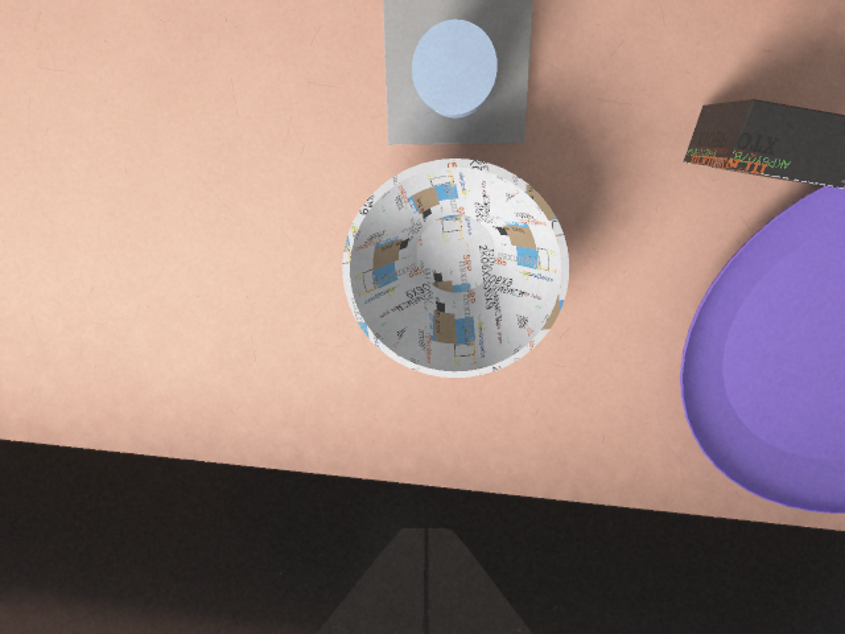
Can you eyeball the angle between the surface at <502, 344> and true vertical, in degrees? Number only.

28

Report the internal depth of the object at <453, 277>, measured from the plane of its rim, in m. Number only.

0.06

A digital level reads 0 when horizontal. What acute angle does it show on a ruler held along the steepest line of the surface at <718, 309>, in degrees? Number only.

17

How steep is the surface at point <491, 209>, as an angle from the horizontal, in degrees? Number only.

57

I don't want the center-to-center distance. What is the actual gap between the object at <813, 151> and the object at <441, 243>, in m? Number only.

0.09

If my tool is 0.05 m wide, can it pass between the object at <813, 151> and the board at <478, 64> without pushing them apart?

Yes.

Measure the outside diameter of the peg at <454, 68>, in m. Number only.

0.04

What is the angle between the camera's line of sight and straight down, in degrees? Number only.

21

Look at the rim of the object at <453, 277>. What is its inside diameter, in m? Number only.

0.13

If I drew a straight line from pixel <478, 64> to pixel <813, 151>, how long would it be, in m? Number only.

0.18

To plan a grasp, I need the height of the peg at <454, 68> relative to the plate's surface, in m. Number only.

0.05

